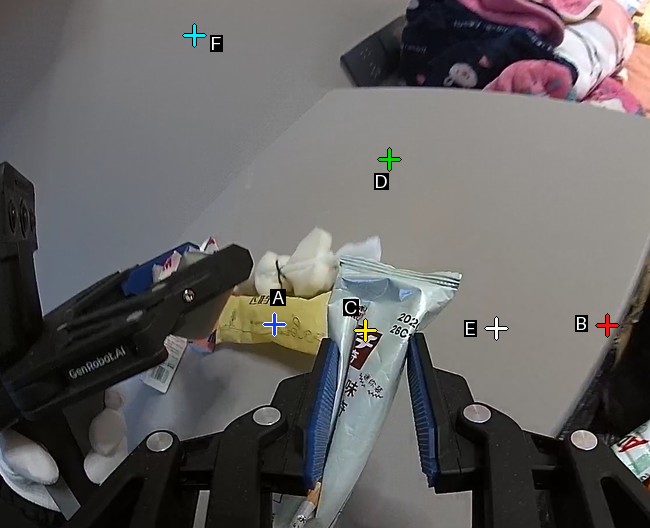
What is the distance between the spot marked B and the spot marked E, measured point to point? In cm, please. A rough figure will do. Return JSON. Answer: {"result_cm": 6}
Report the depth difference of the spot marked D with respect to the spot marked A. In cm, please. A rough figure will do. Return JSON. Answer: {"result_cm": 9}
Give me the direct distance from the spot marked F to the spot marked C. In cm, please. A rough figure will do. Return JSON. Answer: {"result_cm": 47}
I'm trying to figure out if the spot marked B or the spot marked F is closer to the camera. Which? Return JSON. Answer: {"result": "spot marked B"}
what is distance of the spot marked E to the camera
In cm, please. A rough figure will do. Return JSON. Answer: {"result_cm": 18}
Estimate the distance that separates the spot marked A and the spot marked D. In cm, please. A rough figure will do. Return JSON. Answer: {"result_cm": 19}
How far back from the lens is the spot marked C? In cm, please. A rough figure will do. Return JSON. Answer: {"result_cm": 12}
